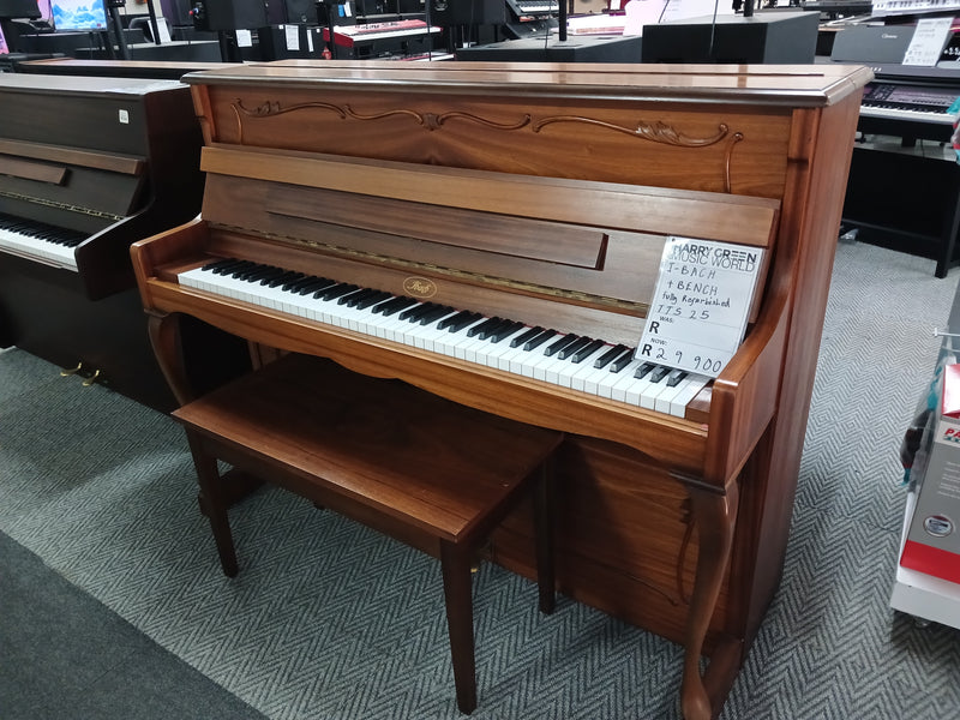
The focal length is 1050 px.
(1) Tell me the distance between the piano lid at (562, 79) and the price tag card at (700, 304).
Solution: 0.55 meters or so.
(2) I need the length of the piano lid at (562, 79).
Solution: 1.36 meters end to end.
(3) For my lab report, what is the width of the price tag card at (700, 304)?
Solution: Around 0.18 meters across.
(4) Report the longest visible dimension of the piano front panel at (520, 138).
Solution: It's 1.18 meters long.
